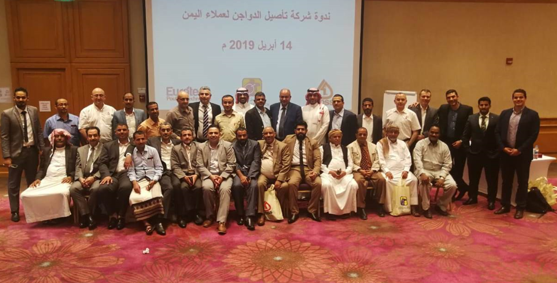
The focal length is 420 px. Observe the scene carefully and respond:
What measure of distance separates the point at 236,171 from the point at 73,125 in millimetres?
2044

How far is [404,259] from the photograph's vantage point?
3707 millimetres

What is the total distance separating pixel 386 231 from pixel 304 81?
118 inches

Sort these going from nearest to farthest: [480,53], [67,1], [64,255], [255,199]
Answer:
1. [64,255]
2. [255,199]
3. [67,1]
4. [480,53]

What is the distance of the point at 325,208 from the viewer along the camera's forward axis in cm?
475

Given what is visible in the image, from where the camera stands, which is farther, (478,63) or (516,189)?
(478,63)

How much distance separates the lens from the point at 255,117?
5.20 meters

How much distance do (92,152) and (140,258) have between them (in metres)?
1.52

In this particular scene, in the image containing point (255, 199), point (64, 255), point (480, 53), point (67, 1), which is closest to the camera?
point (64, 255)

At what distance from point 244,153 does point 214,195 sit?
607 millimetres

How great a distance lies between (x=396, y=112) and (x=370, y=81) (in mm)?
1786

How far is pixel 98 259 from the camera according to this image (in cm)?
368

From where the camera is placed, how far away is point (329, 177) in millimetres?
4844

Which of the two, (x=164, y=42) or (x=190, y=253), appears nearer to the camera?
(x=190, y=253)

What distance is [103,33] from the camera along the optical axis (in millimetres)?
6418

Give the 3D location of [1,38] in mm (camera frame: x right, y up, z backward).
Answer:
(-4159, 1539, -6332)

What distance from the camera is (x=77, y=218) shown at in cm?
456

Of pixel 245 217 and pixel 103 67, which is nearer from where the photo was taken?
pixel 245 217

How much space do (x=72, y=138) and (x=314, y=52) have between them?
3.65 meters

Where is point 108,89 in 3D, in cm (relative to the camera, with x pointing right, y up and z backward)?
(-265, 81, -657)

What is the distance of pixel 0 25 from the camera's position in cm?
630

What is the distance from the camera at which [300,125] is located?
4.91 meters

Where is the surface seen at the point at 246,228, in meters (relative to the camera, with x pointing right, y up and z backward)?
(-0.34, -0.92, -4.47)
